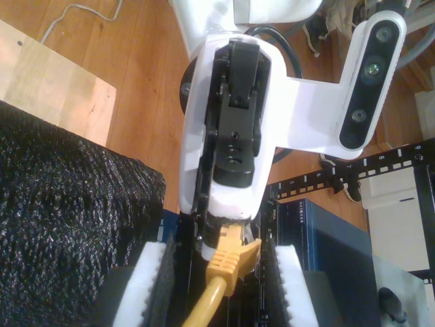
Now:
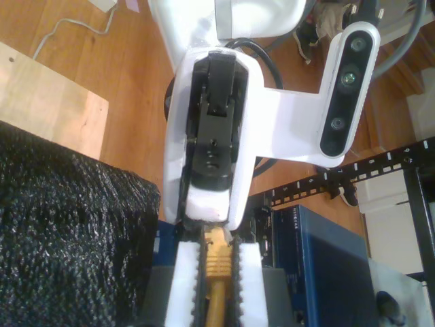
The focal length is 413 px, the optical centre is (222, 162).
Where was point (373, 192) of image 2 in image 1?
[377, 188]
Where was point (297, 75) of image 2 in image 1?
[305, 68]
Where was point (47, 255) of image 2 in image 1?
[52, 240]
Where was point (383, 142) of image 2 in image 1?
[390, 138]
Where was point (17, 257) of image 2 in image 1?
[21, 241]
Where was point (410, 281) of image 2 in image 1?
[412, 278]
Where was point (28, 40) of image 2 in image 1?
[37, 24]
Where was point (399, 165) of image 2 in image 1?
[410, 162]
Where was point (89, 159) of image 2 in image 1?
[96, 146]
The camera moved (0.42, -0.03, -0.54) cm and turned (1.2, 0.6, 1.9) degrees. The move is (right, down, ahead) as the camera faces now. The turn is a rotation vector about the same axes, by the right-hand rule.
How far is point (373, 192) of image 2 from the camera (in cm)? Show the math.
Match in image 1: (377, 188)
Lens distortion: small
With the camera's turn undone = (377, 188) rotated by (-1.2, -0.6, -1.9) degrees = (373, 192)
Shift in x = 373 - 373 = 0 px, too small to triangulate
Estimated depth: about 393.5 cm
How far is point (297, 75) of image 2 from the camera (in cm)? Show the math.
Match in image 1: (305, 68)
Lens distortion: small
With the camera's turn undone = (305, 68) rotated by (-1.2, -0.6, -1.9) degrees = (297, 75)
Shift in x = 297 - 297 = 0 px, too small to triangulate
Estimated depth: about 360.7 cm
